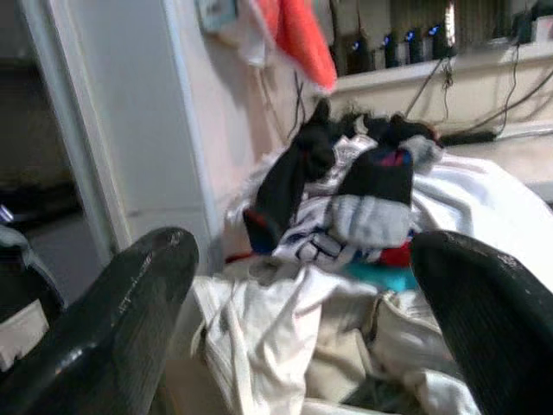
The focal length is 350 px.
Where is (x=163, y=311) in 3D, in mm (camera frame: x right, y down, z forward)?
(-26, 23, 79)

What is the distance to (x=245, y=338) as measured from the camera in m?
0.320

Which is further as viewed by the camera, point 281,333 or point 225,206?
point 225,206

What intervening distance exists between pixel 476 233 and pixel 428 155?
0.296 feet

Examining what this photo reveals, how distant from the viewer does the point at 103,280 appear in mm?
67

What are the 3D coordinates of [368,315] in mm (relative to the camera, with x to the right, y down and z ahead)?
(82, 97, 323)

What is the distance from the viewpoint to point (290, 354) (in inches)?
11.53

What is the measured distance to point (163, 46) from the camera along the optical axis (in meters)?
0.427

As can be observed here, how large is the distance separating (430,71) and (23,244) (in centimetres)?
100.1

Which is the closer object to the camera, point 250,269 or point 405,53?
point 250,269

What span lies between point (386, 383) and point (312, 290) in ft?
0.328

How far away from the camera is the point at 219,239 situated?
488 mm

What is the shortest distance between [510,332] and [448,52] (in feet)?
3.648

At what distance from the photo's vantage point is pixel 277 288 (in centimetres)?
33.7

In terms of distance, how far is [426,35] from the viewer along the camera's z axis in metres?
1.010

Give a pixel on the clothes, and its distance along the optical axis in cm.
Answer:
[364, 217], 29.9 cm

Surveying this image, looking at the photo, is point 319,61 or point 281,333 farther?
point 319,61

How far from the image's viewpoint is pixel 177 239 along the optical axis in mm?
88
